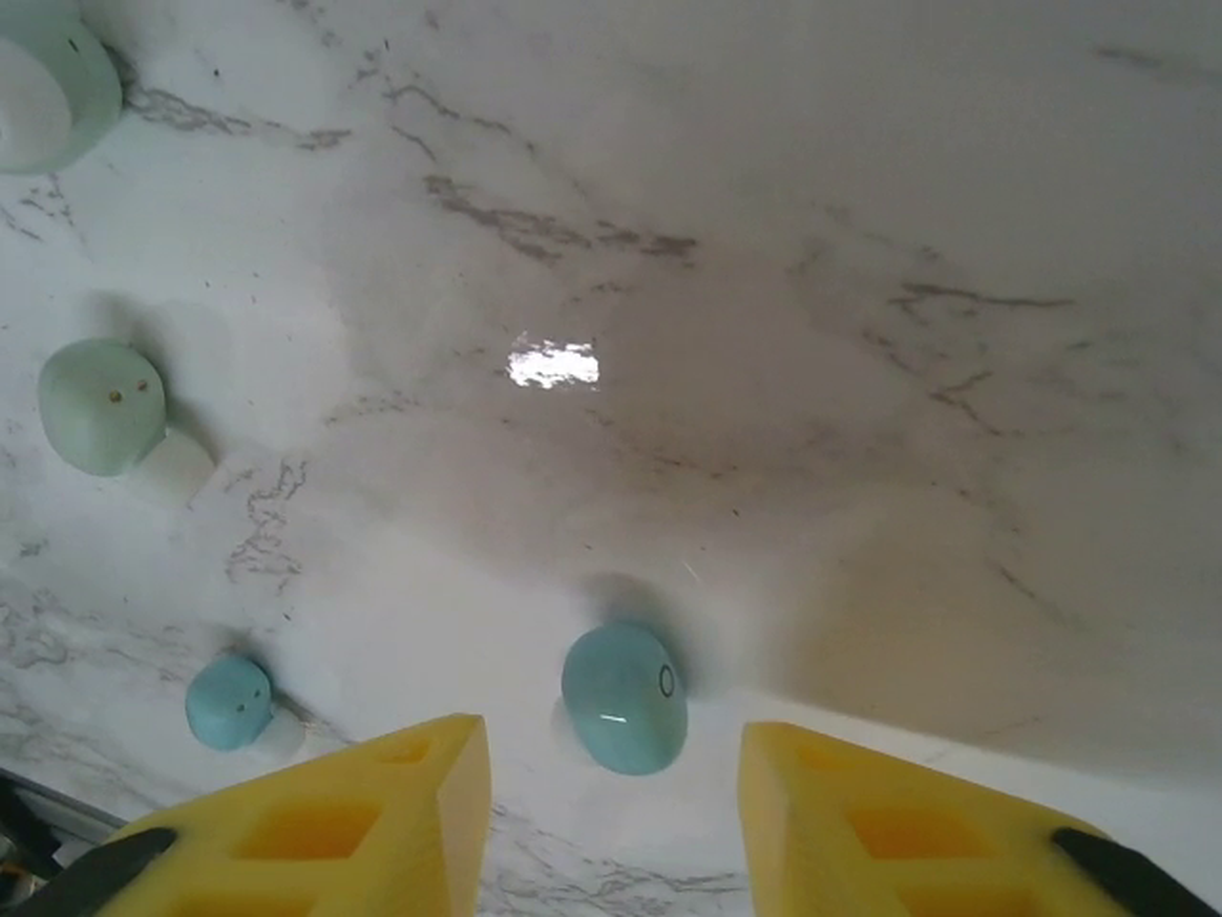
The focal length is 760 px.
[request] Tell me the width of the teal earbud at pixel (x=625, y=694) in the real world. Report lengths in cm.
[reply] 1.5 cm
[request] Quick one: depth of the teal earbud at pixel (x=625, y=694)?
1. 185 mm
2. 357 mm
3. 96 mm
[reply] 3. 96 mm
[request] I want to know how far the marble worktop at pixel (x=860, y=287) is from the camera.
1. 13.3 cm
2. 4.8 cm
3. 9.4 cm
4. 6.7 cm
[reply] 4. 6.7 cm
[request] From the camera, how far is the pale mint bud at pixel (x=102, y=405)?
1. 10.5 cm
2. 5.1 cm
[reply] 1. 10.5 cm
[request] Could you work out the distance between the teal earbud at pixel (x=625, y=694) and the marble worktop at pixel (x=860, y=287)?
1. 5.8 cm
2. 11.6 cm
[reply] 1. 5.8 cm
